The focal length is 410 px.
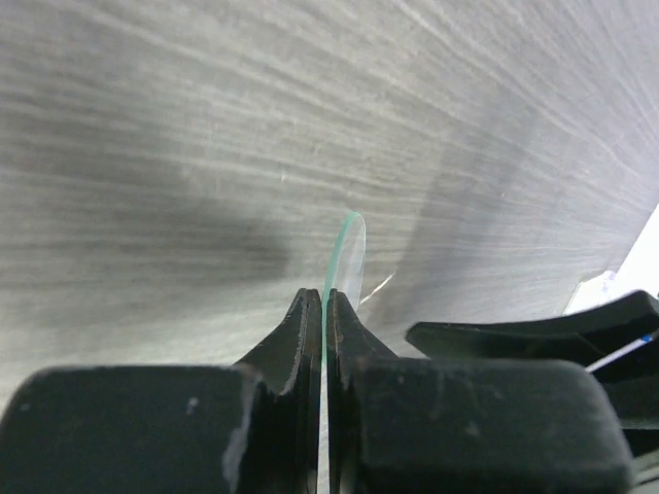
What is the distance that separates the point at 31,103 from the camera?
86 millimetres

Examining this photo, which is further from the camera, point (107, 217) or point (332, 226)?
point (332, 226)

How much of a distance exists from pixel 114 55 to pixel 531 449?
4.23 inches

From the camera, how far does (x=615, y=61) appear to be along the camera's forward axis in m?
0.283

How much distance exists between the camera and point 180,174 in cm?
11.4

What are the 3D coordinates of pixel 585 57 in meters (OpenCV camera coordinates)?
(0.159, -0.120, 0.249)

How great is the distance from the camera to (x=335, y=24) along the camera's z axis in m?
0.125

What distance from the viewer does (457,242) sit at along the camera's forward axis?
243 millimetres

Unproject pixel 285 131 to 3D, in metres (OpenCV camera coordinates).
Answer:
(-0.014, -0.038, 0.130)

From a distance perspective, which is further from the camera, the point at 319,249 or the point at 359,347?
the point at 319,249

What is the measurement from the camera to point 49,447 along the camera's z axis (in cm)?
3.0

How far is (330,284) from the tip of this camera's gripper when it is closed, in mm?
16

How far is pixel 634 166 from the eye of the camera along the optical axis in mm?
449

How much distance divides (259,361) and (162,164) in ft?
0.205

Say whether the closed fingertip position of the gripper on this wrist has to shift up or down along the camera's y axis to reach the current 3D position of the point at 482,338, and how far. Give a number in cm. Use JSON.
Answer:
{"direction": "down", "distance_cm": 3.0}

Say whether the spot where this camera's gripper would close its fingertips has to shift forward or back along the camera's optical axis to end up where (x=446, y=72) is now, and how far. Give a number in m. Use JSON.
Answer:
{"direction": "forward", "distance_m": 0.020}

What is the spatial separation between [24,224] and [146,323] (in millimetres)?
46

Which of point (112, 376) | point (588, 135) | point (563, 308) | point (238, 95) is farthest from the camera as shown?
point (563, 308)

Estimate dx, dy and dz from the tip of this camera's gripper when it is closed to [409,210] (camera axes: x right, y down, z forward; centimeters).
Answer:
(4.1, -3.7, 4.6)

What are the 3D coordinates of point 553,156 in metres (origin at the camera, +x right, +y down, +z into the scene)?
(0.157, -0.065, 0.283)

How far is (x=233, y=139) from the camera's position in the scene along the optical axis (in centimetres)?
12.0

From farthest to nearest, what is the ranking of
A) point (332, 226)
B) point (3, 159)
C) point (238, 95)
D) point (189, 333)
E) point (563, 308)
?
1. point (563, 308)
2. point (332, 226)
3. point (189, 333)
4. point (238, 95)
5. point (3, 159)

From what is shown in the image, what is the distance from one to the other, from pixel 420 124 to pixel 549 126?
5.33 inches

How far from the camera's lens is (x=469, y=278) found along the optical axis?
0.912ft

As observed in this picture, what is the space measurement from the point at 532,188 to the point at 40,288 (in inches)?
11.34

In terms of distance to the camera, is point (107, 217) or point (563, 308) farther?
point (563, 308)

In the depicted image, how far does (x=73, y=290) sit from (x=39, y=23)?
0.210 feet
